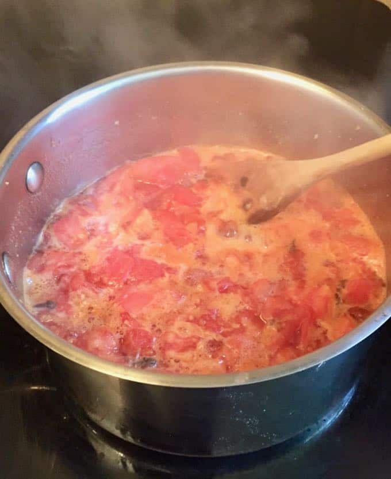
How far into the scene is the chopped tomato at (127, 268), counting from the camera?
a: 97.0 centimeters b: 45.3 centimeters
b
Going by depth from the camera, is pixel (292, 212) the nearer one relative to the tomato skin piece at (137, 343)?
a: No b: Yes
a
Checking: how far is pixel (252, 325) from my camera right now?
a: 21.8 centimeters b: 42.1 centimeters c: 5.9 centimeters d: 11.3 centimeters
b
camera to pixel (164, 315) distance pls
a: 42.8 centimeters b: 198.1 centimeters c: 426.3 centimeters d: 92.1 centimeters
a
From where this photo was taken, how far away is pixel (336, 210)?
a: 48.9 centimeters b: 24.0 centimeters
a
